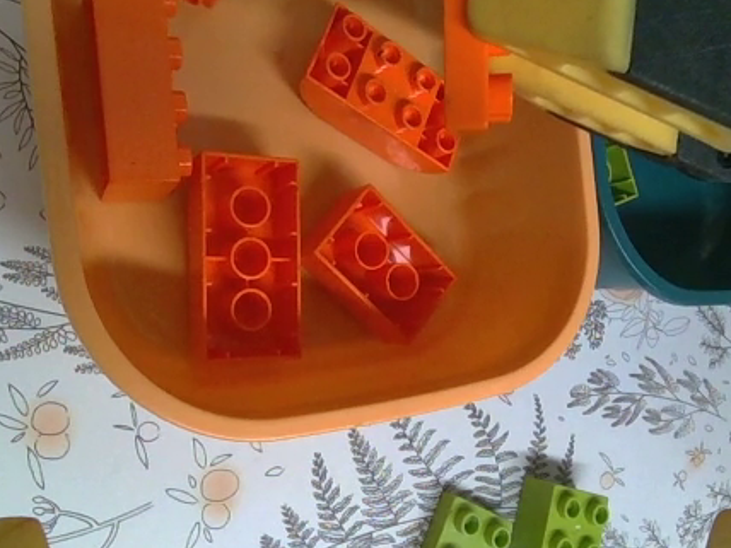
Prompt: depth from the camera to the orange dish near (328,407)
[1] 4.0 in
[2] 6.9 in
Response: 2

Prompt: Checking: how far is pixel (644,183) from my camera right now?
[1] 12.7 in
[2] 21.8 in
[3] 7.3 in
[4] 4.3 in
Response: 1

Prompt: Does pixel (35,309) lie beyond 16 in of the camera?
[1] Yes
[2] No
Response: 2

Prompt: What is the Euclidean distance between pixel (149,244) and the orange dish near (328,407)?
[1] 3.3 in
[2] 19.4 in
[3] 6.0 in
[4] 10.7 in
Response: 1

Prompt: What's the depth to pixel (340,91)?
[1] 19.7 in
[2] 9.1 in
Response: 2

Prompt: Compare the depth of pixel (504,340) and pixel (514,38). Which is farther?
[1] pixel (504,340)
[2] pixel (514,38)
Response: 1

